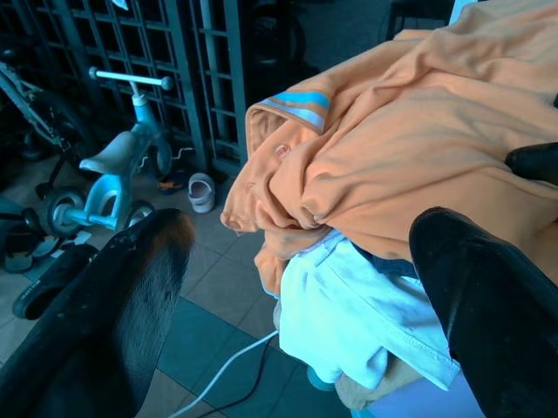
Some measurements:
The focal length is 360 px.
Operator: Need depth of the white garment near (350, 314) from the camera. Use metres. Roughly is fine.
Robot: 0.29 m.
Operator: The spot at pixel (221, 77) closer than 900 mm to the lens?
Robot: No.
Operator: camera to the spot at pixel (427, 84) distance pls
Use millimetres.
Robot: 259 mm.
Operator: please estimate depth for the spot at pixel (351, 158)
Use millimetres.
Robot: 252 mm.
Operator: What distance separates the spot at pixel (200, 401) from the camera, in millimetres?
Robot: 825 mm.
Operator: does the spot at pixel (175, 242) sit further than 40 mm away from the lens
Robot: Yes.
